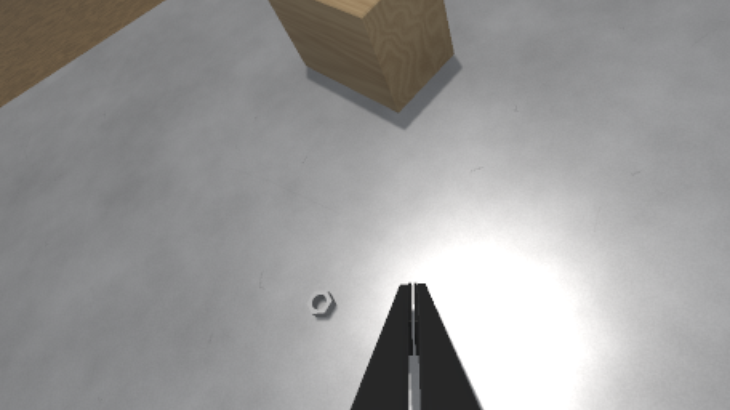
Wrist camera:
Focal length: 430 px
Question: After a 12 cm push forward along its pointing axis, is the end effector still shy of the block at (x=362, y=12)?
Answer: No

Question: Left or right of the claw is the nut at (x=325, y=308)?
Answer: Left

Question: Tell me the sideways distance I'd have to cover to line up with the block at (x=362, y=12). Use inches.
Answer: 0.8 in left

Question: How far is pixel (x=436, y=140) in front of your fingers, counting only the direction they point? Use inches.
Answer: 2.6 in

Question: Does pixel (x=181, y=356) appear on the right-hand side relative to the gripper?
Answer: No

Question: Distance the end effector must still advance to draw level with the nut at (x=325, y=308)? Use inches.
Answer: 0.4 in

